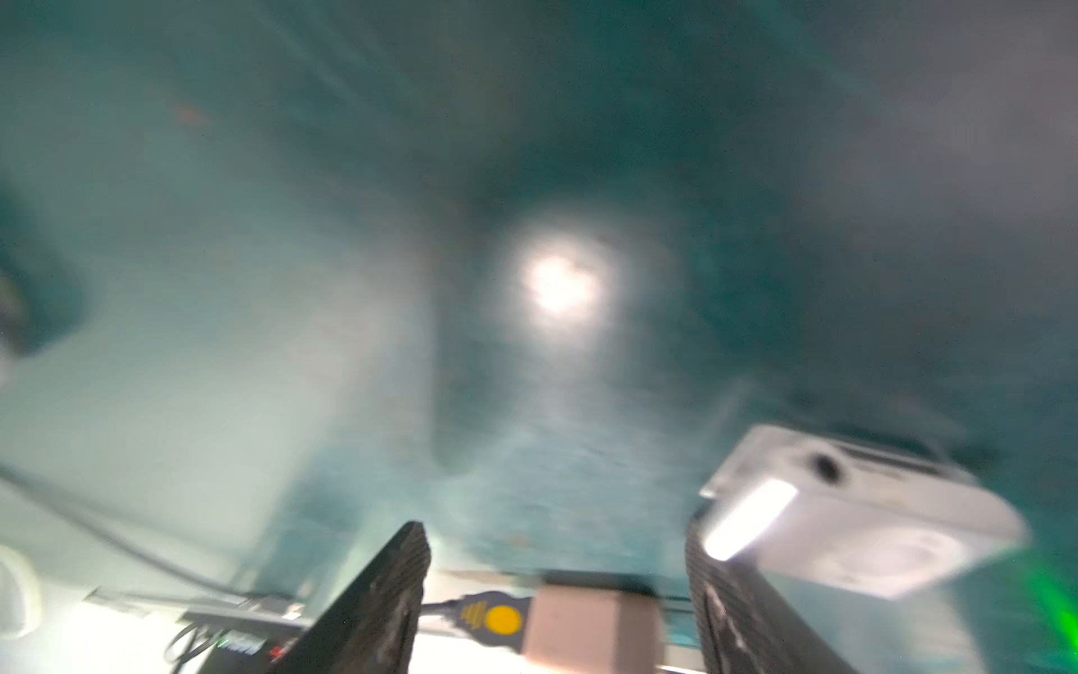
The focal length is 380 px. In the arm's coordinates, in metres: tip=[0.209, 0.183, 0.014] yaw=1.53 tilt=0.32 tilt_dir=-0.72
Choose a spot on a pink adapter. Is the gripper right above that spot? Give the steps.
Pink adapter: at (589, 631)
Where the gripper would land: (560, 514)
Error right in the picture ≈ 0.012 m
Error up in the picture ≈ -0.049 m
Picture right, in the arm's axes = (cos(yaw), sin(yaw)) = (cos(1.53), sin(1.53)) = (0.041, 0.999)
Picture up, in the arm's axes = (-sin(yaw), cos(yaw)) = (-0.999, 0.041)
Move = error right × picture right + error up × picture up = 0.012 × (0.041, 0.999) + (-0.049) × (-0.999, 0.041) = (0.049, 0.010) m
Goal = tip + move = (0.209, 0.183) + (0.049, 0.010) = (0.258, 0.193) m
Distance to move = √(0.049² + 0.010²) = 0.050 m
Lined up (within 0.02 m)? 0.050 ≥ 0.02, so no
